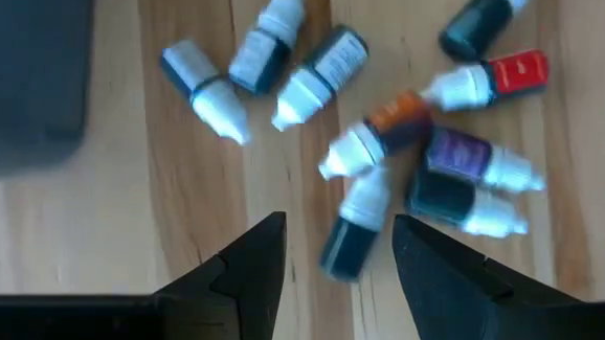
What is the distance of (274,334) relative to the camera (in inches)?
5.94

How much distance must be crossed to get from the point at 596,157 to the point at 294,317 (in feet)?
0.48

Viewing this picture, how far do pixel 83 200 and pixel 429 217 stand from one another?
6.10 inches

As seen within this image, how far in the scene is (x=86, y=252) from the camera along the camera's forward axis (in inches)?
6.28

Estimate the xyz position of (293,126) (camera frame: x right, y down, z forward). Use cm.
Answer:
(-0.4, -1.9, 15.1)

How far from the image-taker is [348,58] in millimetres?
132

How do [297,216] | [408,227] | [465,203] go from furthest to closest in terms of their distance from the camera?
1. [297,216]
2. [465,203]
3. [408,227]

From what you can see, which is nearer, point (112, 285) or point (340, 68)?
point (340, 68)

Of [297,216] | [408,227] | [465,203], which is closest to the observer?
[408,227]

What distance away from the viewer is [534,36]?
141 millimetres

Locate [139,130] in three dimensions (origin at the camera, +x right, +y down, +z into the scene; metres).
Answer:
(-0.074, -0.018, 0.157)

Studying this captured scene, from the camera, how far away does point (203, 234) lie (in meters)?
0.15

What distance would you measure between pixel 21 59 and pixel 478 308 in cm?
20.4

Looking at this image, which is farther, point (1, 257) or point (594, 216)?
point (1, 257)

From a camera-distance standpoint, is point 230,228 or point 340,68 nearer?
point 340,68

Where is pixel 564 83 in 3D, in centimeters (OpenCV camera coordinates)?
(11.2, -3.7, 14.0)

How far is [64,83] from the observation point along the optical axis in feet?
0.52

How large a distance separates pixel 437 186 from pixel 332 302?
6.8 centimetres

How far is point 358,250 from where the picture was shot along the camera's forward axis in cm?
13.2

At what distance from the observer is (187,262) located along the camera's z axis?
155 mm

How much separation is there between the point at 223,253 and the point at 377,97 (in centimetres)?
10.0

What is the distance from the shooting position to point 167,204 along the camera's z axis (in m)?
0.16

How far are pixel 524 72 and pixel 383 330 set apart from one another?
120mm
